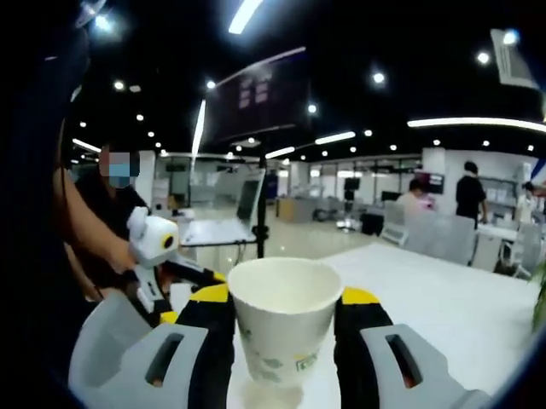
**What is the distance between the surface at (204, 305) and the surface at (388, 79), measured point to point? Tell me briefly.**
~10.4 feet

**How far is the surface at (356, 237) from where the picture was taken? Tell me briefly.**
I'd estimate 13.7 feet.

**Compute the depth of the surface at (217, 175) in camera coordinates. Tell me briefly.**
20.8 feet, roughly.

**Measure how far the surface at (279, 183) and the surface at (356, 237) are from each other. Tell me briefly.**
Roughly 10.3 feet.

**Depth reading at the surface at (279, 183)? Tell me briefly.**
It's roughly 20.1 feet from the lens.

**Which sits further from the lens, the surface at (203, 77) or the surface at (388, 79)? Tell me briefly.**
The surface at (203, 77) is the farther one.

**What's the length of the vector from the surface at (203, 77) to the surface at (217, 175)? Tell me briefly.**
My estimate is 14.2 feet.

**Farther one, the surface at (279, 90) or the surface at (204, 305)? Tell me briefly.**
The surface at (279, 90) is deeper.

